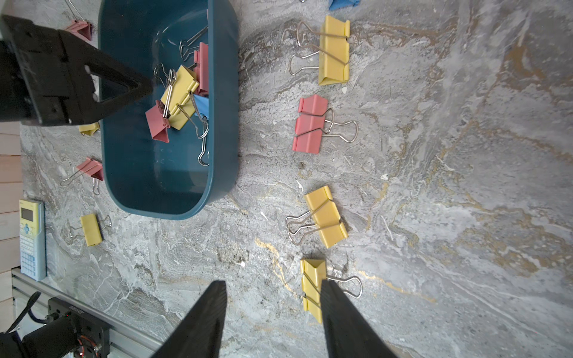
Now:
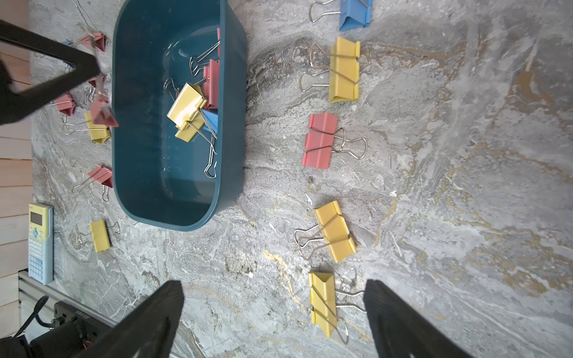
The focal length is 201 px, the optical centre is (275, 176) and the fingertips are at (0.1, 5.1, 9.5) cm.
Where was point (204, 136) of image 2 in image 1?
[195, 124]
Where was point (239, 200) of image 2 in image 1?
[230, 189]
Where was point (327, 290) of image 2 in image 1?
[319, 276]
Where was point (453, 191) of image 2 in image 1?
[444, 172]
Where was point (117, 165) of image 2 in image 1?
[105, 155]
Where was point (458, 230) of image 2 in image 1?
[450, 212]
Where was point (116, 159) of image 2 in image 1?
[104, 149]
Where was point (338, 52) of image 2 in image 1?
[328, 31]
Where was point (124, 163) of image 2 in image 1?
[112, 153]
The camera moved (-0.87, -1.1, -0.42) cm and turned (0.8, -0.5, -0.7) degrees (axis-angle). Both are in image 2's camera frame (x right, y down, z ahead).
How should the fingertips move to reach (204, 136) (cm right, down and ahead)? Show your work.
Match in image 1: (195, 124)
Lens distortion: small, but non-square pixels can throw off triangulation
Depth ≈ 26.5 cm
Right of the camera ≈ -9.4 cm
Down from the camera ≈ -4.9 cm
Offset = (right, down, depth) - fingertips = (-9.4, -4.9, 26.5) - (0.1, 5.1, 9.5) = (-9.5, -10.0, 17.0) cm
Between the fingers? no
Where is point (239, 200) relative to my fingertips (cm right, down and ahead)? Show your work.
Match in image 1: (230, 189)
Lens distortion: small
Corrected for the turn = (230, 189) rotated by (-0.8, 0.5, 0.7) degrees = (232, 191)
Parallax in y = 191 - 200 = -9 px, too small to triangulate
Depth ≈ 25.5 cm
Right of the camera ≈ -4.5 cm
Down from the camera ≈ 2.9 cm
Offset = (right, down, depth) - fingertips = (-4.5, 2.9, 25.5) - (0.1, 5.1, 9.5) = (-4.6, -2.2, 16.0) cm
Between the fingers? no
